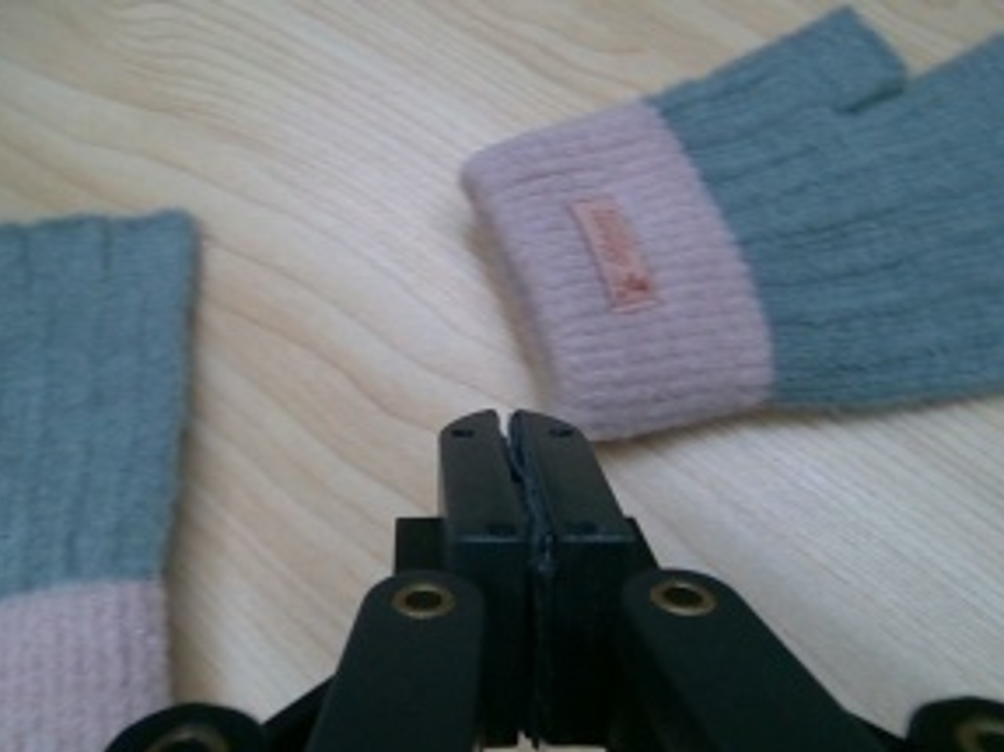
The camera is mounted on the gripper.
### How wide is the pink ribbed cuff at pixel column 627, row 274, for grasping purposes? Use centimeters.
5.2

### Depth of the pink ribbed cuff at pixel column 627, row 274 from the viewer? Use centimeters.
17.5

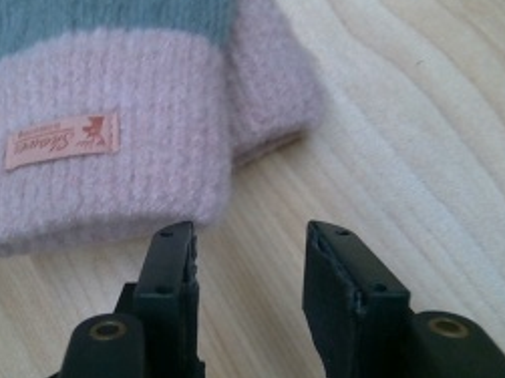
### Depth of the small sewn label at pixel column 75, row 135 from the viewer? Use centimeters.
10.6

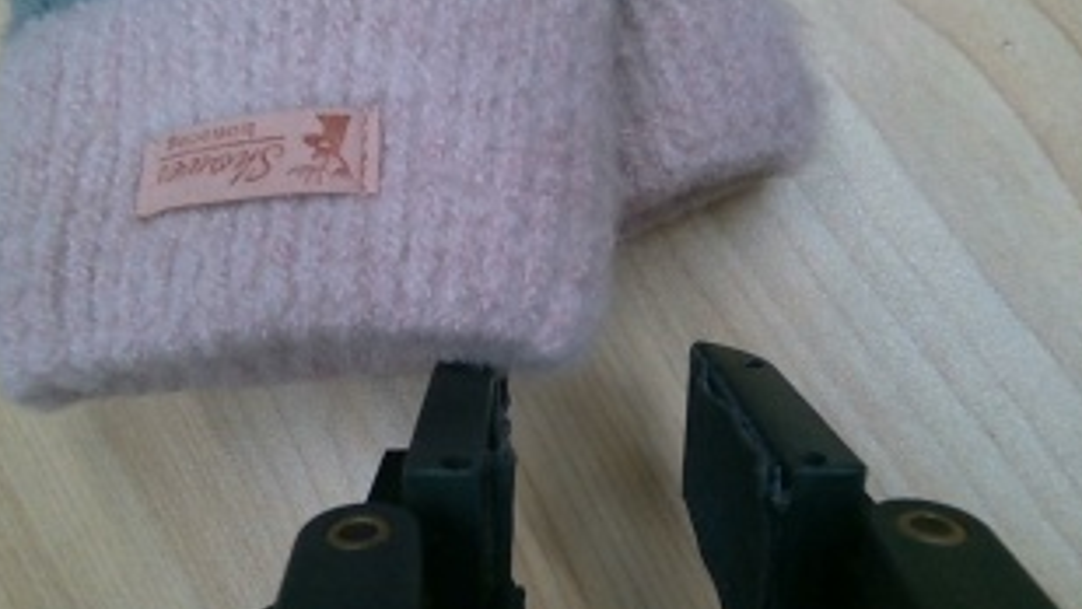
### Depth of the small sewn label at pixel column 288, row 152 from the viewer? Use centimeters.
8.5

